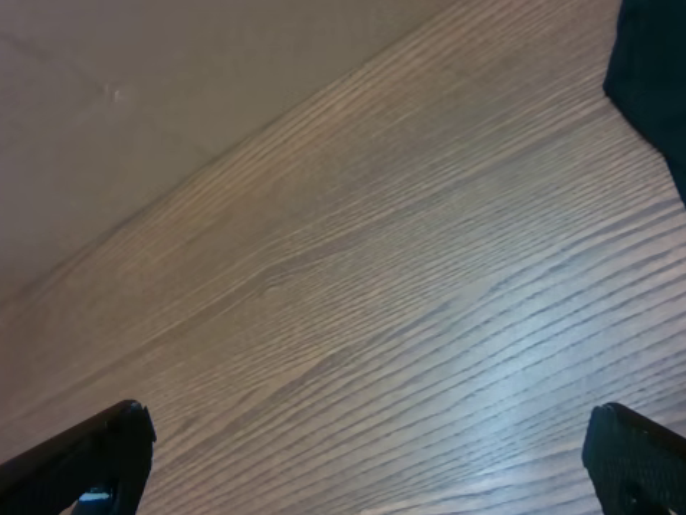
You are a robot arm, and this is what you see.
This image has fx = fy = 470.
Between pixel 215,157 and pixel 23,135, the object deeper in the scene is pixel 215,157.
The range from the camera to pixel 554,466 is 295 millimetres.
The estimated depth of pixel 61,183 from the camera is 483 millimetres.
Of the two, pixel 32,304 and pixel 429,299, the farther is pixel 32,304.
